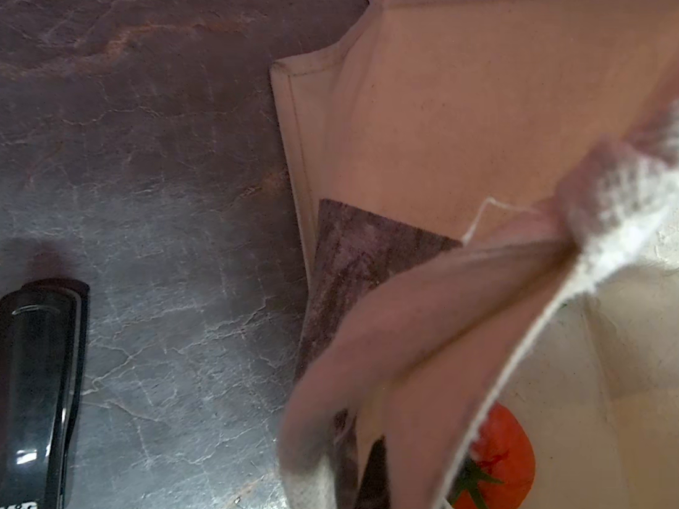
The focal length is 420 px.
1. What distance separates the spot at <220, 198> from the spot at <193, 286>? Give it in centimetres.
Best guess: 5.3 centimeters.
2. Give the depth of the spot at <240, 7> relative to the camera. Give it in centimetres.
28.4 centimeters from the camera.
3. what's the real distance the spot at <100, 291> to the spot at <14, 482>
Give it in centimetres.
Straight line: 8.4 centimeters.
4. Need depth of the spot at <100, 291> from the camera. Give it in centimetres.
Maybe 24.9 centimeters.
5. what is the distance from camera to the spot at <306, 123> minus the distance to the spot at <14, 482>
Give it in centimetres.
Something like 8.6 centimeters.
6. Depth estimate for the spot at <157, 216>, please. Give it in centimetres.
Estimated at 26.0 centimeters.
